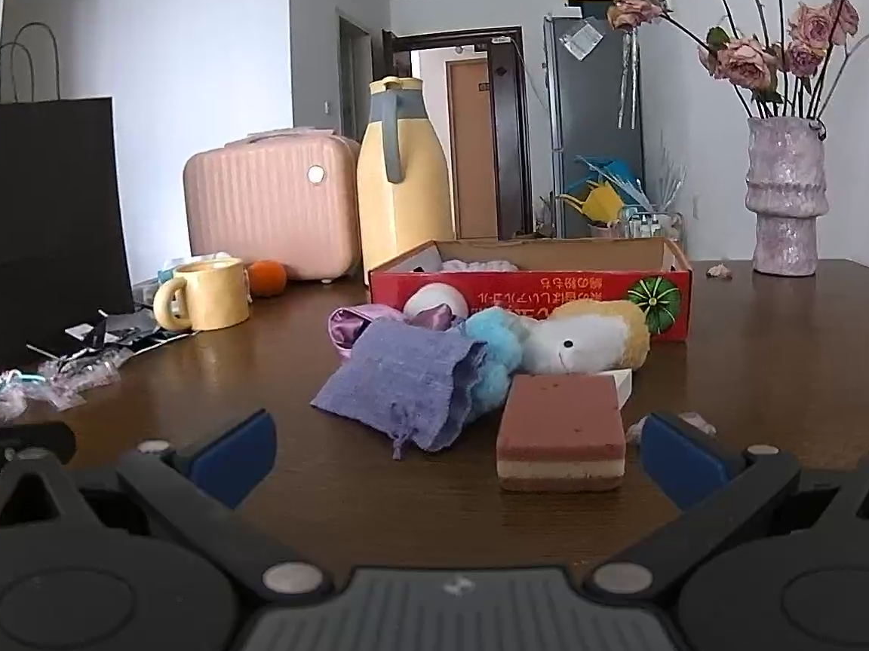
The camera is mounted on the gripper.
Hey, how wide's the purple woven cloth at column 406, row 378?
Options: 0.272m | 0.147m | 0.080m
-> 0.080m
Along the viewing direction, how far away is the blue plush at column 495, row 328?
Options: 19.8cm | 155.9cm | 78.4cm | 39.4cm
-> 39.4cm
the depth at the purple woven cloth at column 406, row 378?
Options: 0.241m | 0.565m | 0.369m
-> 0.369m
